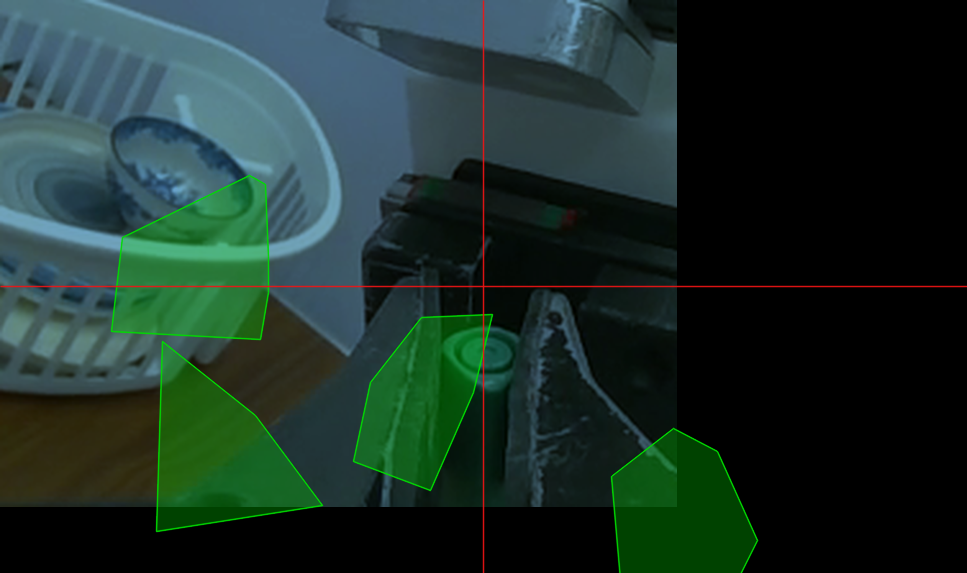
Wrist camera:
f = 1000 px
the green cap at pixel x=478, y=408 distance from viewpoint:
11.9 centimeters
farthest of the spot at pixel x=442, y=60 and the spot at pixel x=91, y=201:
The spot at pixel x=91, y=201
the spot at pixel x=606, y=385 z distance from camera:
10.1 centimeters
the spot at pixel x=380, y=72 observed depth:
90.7 centimeters
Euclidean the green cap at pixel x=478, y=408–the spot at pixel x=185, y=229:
66.7 centimeters
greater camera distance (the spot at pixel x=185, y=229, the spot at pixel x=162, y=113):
The spot at pixel x=162, y=113
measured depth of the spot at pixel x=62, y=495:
67.3 centimeters
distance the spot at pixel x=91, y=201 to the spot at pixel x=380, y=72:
27.5 centimeters
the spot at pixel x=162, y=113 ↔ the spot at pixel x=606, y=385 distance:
85.1 centimeters
